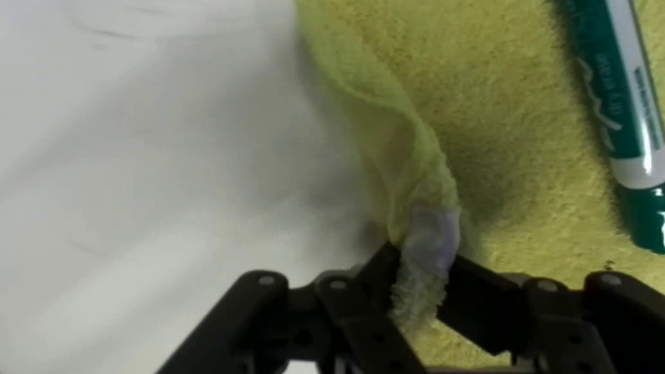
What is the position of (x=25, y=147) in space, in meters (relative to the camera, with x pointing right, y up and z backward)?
(-0.111, 0.014, -0.169)

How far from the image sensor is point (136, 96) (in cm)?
16.4

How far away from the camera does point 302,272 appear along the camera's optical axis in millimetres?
185

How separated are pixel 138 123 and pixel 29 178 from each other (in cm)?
4.7

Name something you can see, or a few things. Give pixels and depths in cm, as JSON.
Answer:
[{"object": "green marker", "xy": [616, 77], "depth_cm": 15.4}]

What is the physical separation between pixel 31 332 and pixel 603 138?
233 millimetres

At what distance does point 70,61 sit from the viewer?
161mm

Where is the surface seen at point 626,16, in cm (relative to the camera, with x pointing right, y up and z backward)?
(9.0, 5.2, -14.9)

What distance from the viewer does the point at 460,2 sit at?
15.5cm

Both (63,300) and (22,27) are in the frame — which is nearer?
(22,27)

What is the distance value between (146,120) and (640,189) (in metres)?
0.174

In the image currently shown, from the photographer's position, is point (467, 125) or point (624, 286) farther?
point (467, 125)

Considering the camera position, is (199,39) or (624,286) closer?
(624,286)

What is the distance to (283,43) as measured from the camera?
0.159 meters

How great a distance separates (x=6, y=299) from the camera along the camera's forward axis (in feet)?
0.616

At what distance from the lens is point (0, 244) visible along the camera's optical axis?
0.181 metres

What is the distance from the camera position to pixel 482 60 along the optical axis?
0.160 metres

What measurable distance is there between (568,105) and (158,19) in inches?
5.54
